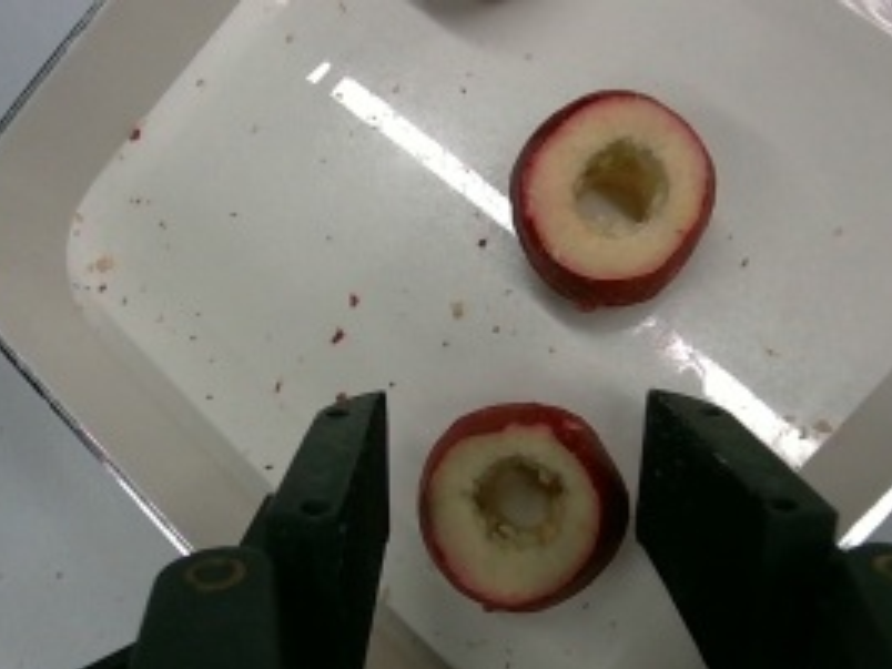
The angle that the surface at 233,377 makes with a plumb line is 89°.
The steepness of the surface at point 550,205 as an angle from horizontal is 6°.
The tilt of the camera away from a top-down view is 16°.
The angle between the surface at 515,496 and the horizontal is 5°.
